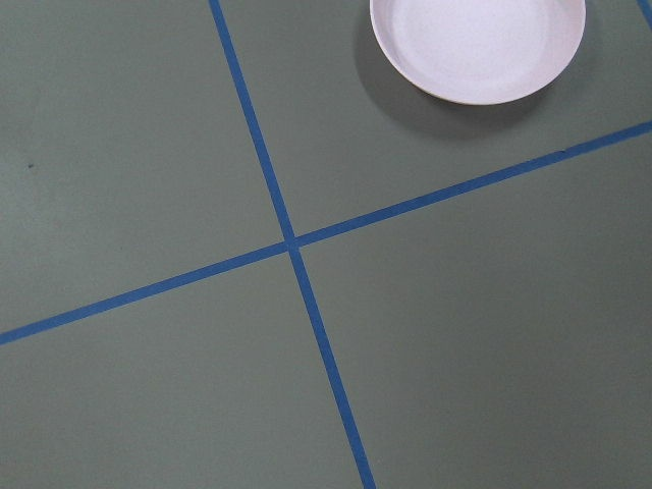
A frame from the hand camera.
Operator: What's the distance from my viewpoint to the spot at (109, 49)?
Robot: 47.6 centimetres
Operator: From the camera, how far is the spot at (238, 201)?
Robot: 44.8 centimetres
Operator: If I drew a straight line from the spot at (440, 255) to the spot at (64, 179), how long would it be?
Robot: 36.6 centimetres
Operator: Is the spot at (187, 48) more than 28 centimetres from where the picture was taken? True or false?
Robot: True
